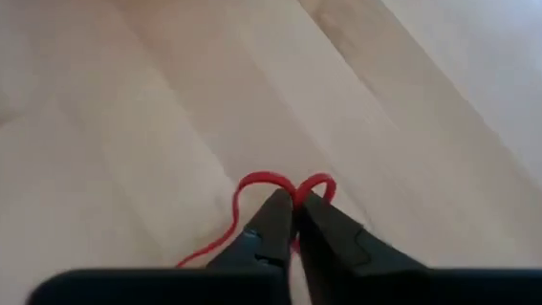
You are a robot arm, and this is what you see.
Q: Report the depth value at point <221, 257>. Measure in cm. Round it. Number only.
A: 6
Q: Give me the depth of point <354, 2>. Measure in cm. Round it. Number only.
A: 19
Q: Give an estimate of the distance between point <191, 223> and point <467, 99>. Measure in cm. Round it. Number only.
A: 17
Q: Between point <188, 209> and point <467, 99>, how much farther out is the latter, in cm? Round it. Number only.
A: 3
